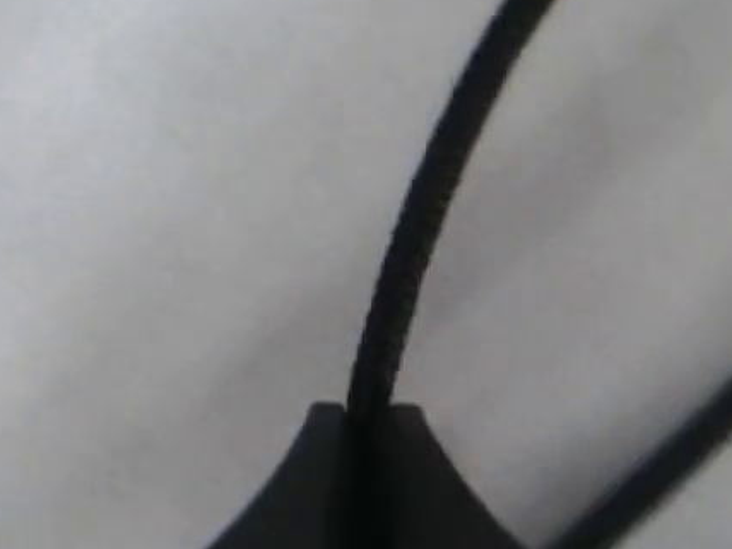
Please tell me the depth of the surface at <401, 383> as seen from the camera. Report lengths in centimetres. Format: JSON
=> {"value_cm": 15}
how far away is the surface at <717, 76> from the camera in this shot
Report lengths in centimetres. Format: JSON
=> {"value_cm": 15}
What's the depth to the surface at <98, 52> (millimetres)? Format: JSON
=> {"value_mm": 133}
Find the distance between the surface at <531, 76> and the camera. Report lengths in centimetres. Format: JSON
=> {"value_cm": 14}
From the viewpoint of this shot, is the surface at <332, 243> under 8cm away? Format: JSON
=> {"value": false}
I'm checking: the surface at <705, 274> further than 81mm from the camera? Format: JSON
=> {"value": true}
